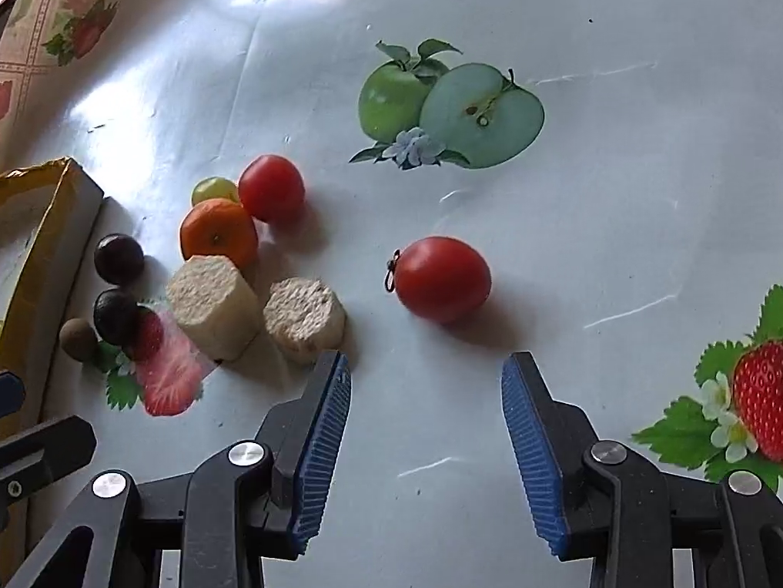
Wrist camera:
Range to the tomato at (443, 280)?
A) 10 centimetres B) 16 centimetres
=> B) 16 centimetres
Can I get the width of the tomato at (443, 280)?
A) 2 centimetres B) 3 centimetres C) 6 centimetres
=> B) 3 centimetres
